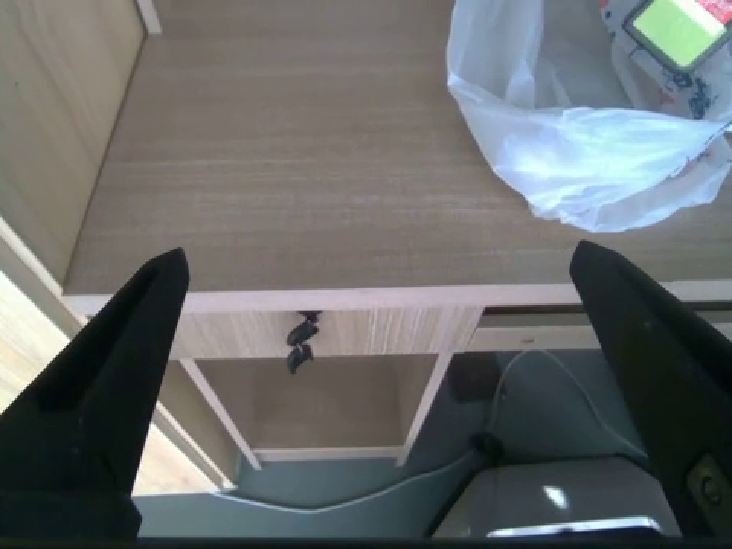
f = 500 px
[request] The spot at <330, 386> to the spot at <619, 77>, how far (millimetres)?
[reply] 636 millimeters
[request] Depth estimate for the spot at <429, 371>, please. [millimetres]
[reply] 583 millimeters
[request] How far is the spot at <429, 371> away from the spot at <679, 223> (millimetres)?
[reply] 288 millimeters
[request] Is the spot at <330, 386> less than 700 millimeters out from the lens? Reply YES or NO.
[reply] NO
[request] The spot at <199, 392> vs the spot at <679, 502>: is the first one nearer the camera? Reply YES or NO.
[reply] NO
[request] So which is further, the spot at <682, 386> or the spot at <619, 77>?
[reply] the spot at <619, 77>
[request] Distance of the spot at <679, 223> from camera < 600 millimeters? Reply YES or NO.
[reply] YES
[request] Length of the straight line joining the spot at <199, 392> and the spot at <682, 386> (millimetres)?
[reply] 645 millimeters
